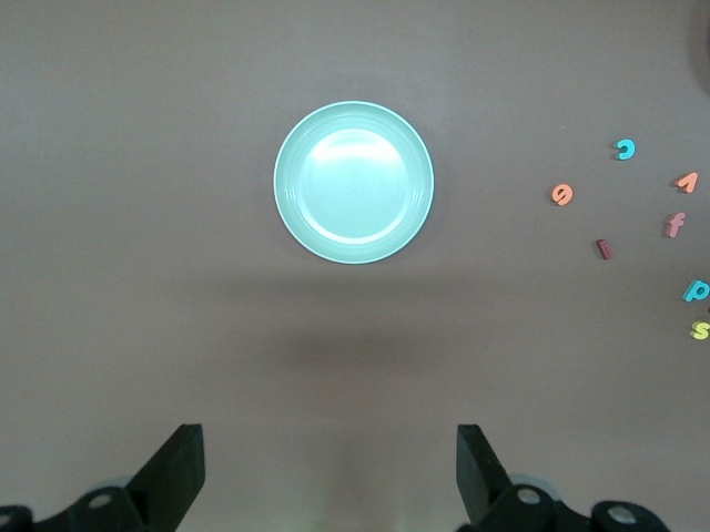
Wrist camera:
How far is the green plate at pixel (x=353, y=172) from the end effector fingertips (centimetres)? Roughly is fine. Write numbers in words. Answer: forty-two centimetres
